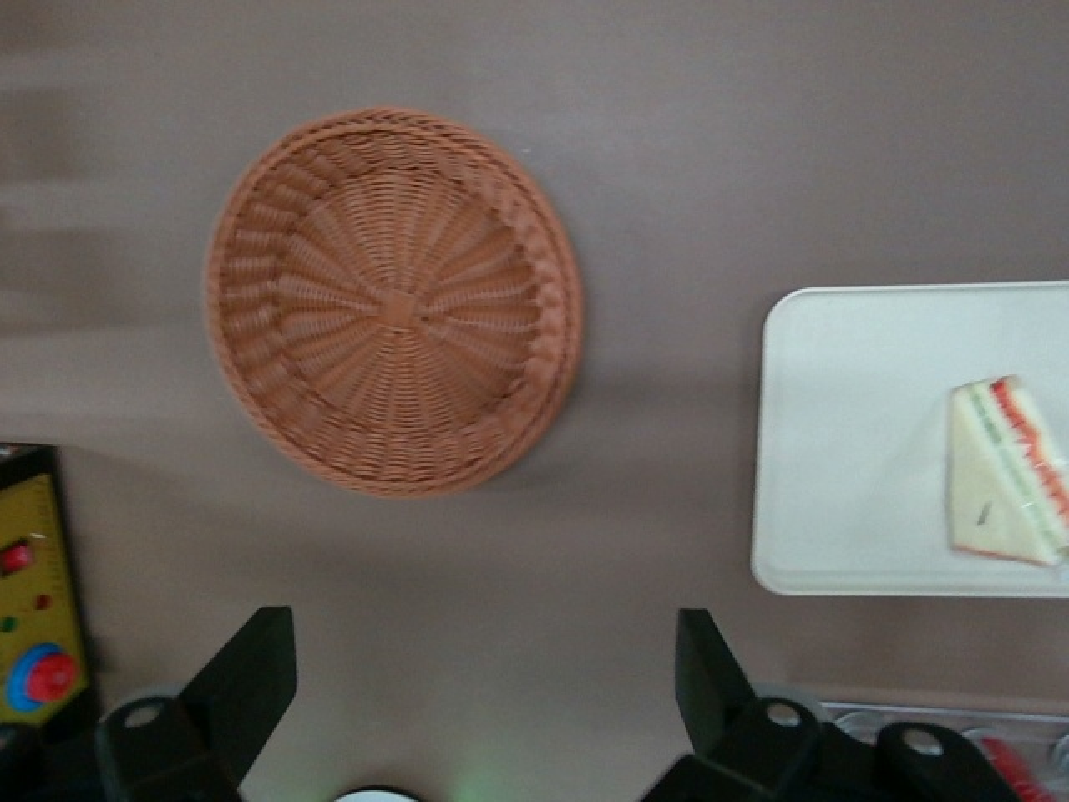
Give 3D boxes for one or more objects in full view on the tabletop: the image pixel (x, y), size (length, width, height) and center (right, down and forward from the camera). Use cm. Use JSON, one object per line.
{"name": "round wicker basket", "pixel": [393, 299], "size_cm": [28.3, 28.1, 5.9], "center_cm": [-10.7, -7.0, 51.6]}

